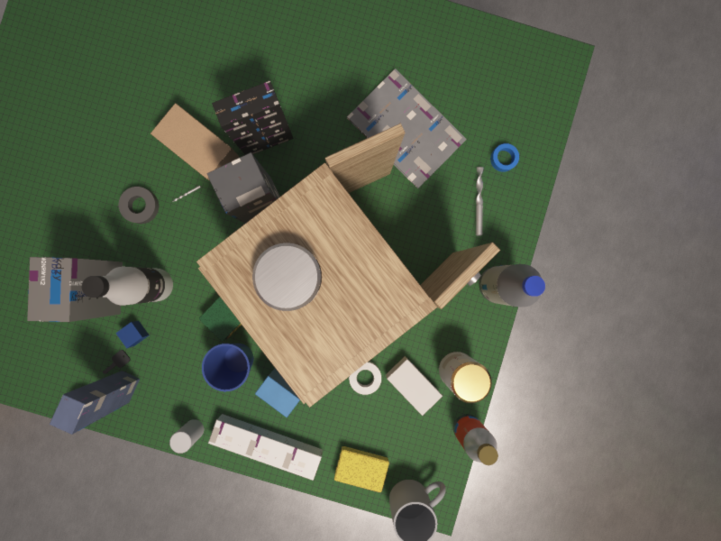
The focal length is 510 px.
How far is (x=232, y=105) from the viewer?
2.478 feet

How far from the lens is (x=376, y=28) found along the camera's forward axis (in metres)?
0.95

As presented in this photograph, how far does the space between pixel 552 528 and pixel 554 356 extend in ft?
1.71

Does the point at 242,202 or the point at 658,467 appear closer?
the point at 242,202

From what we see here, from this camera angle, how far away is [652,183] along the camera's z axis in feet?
5.18

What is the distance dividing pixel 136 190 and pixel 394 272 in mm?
528

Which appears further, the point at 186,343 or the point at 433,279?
the point at 186,343

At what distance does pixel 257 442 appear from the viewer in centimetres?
89.4

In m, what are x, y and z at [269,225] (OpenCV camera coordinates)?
(-0.118, -0.058, 0.671)

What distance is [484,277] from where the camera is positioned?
36.12 inches

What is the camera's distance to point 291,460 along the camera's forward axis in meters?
0.89

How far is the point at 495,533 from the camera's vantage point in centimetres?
155.2

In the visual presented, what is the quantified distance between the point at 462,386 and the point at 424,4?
69.2 cm

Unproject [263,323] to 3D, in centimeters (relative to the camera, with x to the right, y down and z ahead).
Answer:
(-12.6, 6.9, 66.9)

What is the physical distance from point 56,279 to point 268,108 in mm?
404

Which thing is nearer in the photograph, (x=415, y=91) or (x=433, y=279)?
(x=433, y=279)

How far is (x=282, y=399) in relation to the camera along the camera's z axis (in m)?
0.85
